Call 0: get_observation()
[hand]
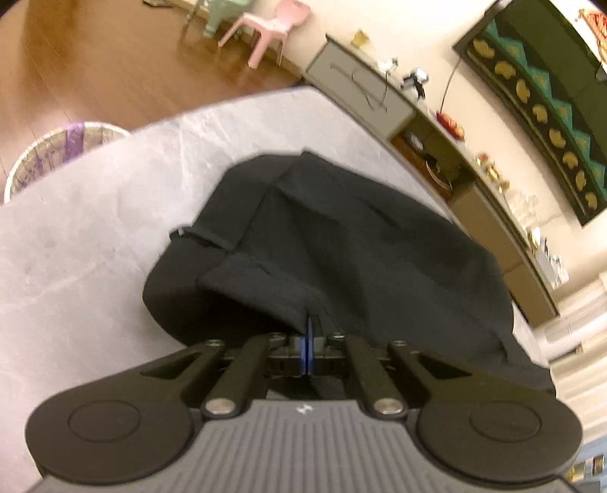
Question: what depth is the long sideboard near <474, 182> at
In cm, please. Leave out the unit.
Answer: 123.4

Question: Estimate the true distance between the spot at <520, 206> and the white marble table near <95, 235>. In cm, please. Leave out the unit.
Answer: 185.4

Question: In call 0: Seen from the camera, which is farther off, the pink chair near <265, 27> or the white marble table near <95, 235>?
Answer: pink chair

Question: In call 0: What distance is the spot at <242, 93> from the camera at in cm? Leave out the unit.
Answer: 123.4

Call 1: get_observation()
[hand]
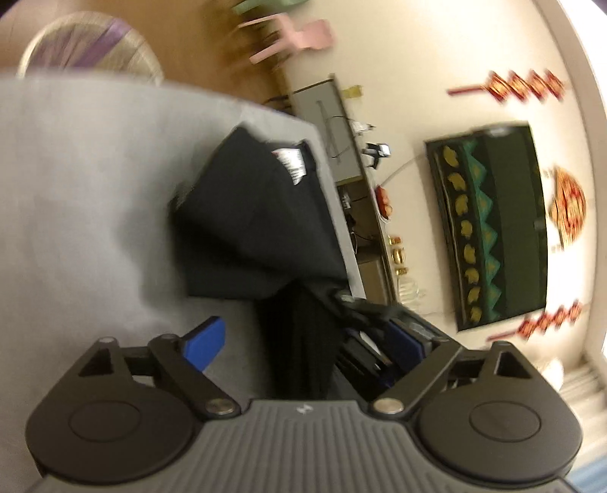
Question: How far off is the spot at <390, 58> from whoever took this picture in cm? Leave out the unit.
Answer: 147.0

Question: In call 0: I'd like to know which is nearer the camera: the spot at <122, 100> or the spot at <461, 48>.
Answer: spot at <122, 100>

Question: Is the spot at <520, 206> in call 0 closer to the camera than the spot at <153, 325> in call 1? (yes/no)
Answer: No

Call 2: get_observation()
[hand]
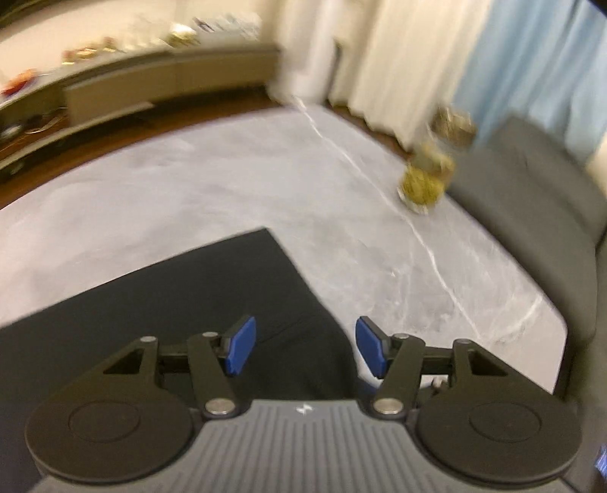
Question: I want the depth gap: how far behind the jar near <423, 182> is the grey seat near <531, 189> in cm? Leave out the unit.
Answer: 39.0

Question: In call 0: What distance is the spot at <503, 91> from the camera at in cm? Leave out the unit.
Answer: 104.3

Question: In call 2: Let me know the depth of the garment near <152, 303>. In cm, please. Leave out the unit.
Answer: 23.3

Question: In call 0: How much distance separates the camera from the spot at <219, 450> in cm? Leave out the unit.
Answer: 4.8

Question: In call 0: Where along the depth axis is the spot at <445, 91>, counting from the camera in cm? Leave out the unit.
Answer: 127.9

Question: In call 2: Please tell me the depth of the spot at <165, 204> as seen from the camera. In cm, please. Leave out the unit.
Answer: 31.0

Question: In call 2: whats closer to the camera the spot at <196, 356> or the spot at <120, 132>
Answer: spot at <196, 356>

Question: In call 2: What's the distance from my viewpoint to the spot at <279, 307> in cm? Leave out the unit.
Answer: 25.6

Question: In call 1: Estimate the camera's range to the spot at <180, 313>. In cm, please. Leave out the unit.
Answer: 16.2

